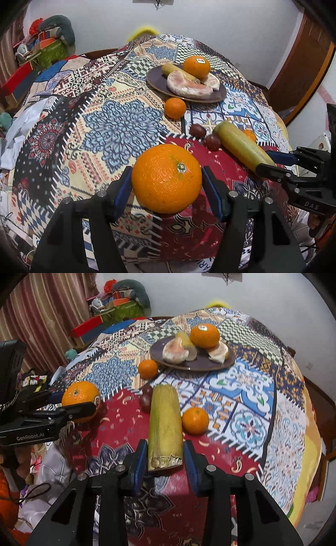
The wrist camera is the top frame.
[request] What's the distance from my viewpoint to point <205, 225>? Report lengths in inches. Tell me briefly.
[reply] Relative to the camera, point <205, 225> sits at a depth of 4.3 in.
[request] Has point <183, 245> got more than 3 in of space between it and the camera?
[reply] yes
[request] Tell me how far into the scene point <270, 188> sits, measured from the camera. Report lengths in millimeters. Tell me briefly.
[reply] In camera coordinates, point <270, 188> has a depth of 138 mm.
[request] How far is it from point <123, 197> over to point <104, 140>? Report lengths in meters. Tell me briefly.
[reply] A string stretched from point <123, 197> to point <104, 140> would measure 0.106 m.
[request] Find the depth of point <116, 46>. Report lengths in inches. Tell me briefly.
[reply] Along the camera's viewing axis, point <116, 46> is 44.1 in out.
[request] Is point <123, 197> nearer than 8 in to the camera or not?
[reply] yes
